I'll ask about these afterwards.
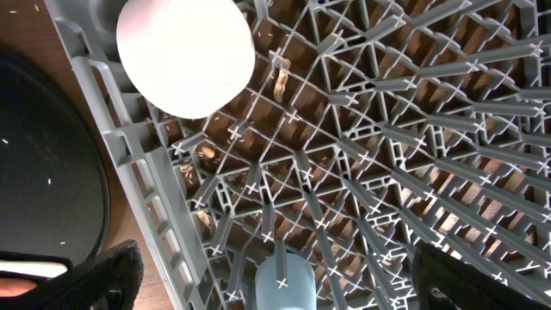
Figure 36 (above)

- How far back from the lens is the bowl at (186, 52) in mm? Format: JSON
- {"answer_mm": 213}
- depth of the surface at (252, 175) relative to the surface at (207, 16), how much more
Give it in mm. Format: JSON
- {"answer_mm": 81}
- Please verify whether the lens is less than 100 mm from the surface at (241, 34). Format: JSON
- {"answer": false}
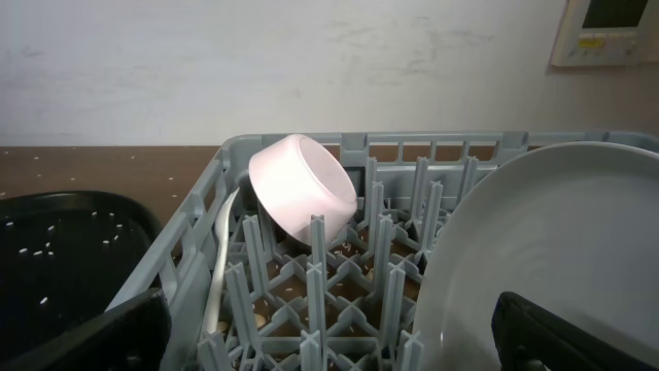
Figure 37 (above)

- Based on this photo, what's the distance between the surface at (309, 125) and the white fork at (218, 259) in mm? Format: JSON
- {"answer_mm": 360}
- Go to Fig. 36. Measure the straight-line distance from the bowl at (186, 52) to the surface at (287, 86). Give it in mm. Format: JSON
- {"answer_mm": 141}
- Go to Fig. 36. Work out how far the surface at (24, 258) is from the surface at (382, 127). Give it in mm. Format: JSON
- {"answer_mm": 497}
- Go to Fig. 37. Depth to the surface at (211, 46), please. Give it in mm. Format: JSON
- {"answer_mm": 555}
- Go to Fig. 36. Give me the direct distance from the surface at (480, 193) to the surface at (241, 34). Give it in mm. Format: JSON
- {"answer_mm": 341}
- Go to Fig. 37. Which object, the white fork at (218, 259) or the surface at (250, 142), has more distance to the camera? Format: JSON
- {"answer": "surface at (250, 142)"}
